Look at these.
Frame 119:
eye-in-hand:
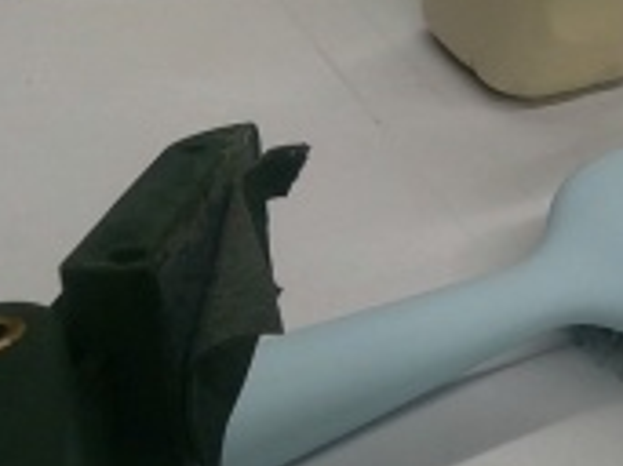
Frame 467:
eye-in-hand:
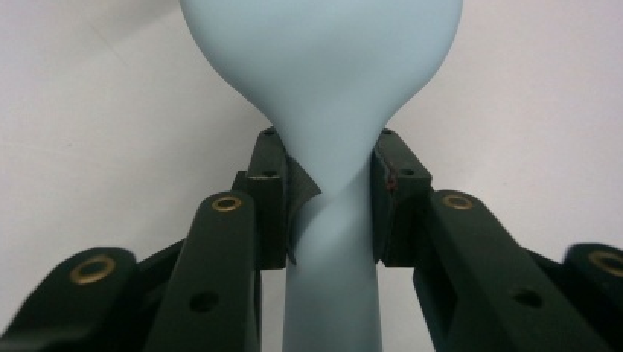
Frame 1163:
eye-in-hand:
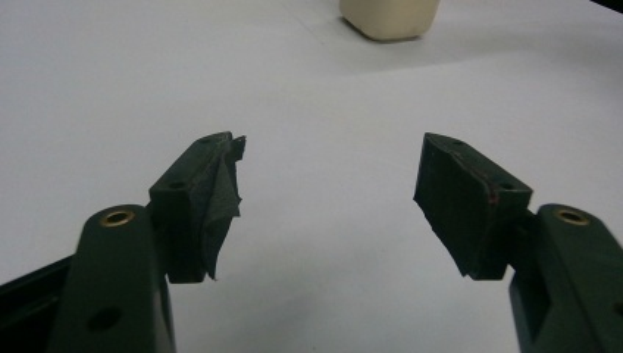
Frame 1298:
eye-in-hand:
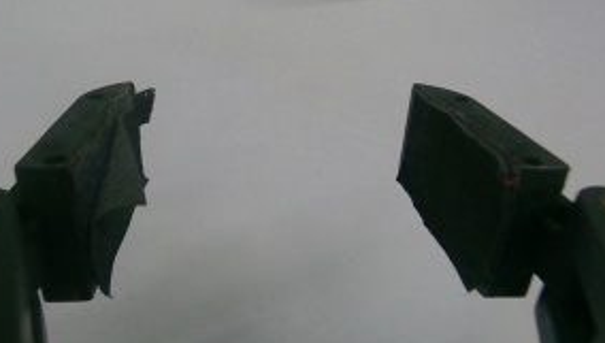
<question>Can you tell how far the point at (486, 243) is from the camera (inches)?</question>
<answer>The depth is 3.5 inches.</answer>
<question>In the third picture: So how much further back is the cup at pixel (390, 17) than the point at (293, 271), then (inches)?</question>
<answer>About 6.0 inches further away.</answer>
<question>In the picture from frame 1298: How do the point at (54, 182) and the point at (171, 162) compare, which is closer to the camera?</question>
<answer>The point at (54, 182), I think.</answer>
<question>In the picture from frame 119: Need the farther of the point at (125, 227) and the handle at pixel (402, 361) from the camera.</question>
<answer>The handle at pixel (402, 361) is the more distant one.</answer>
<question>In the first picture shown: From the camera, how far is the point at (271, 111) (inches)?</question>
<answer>The point at (271, 111) sits about 11.7 inches away.</answer>
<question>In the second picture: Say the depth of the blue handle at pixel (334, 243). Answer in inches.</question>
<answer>I'd say 3.7 inches.</answer>
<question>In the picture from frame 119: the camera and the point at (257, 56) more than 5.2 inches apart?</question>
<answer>yep</answer>
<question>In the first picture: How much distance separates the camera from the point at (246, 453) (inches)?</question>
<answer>Roughly 6.7 inches.</answer>
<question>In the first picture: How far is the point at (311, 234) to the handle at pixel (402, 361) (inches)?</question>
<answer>They're about 3.1 inches apart.</answer>
